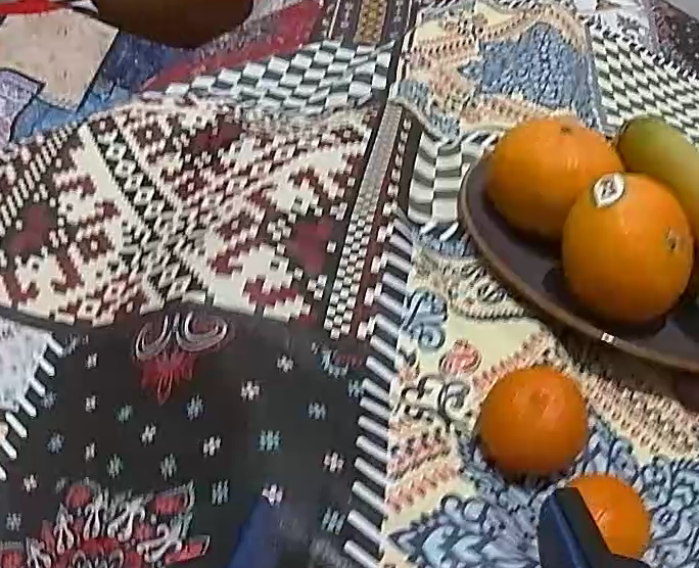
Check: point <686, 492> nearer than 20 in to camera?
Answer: Yes
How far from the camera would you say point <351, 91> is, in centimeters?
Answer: 43.1 cm
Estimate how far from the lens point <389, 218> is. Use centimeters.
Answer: 27.7 cm
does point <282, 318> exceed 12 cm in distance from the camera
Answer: Yes
